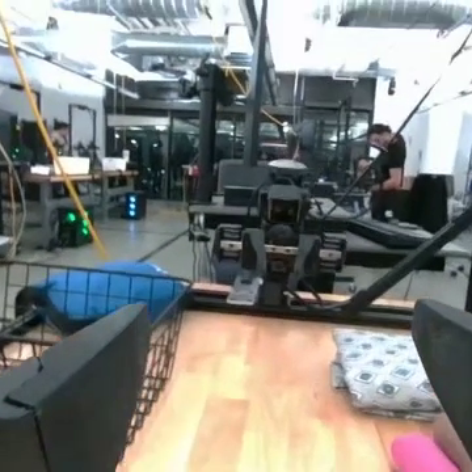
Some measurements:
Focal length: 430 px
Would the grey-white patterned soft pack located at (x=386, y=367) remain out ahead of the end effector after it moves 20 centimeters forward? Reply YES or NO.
YES
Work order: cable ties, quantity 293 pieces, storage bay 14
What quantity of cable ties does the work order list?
The work order lists 293 pieces.
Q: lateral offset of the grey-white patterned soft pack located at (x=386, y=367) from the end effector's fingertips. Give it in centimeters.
right: 15.4 centimeters
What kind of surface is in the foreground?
It is a light wooden tabletop.
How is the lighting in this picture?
It is bright, with the upper parts of the room looking washed out.
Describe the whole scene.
A wooden table holds a black wire basket with something blue in it and a folded patterned cloth item, with dark gripper fingers at the sides. Behind it is a large workshop or lab with robotic equipment, workbenches and exposed ducts on the ceiling. A person in dark clothing is on the right in the background.
